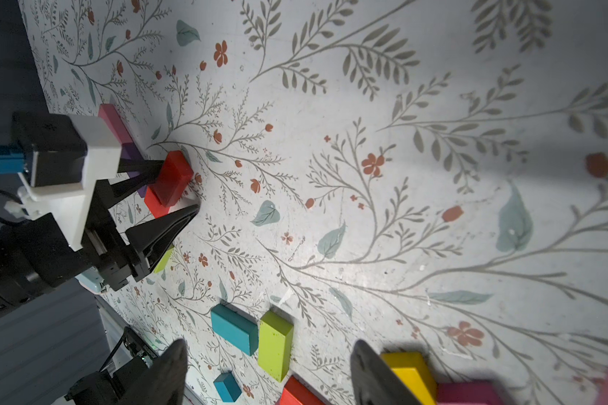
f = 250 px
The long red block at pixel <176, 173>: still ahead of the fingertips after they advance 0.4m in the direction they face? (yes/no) No.
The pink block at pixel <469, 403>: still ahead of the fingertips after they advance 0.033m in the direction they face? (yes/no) No.
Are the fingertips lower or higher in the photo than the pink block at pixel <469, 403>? Higher.
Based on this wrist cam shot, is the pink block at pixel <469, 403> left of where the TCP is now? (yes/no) No.
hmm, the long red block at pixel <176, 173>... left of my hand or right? Left.
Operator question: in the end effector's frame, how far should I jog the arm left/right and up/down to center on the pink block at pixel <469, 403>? Right: 0.111m / down: 0.063m.
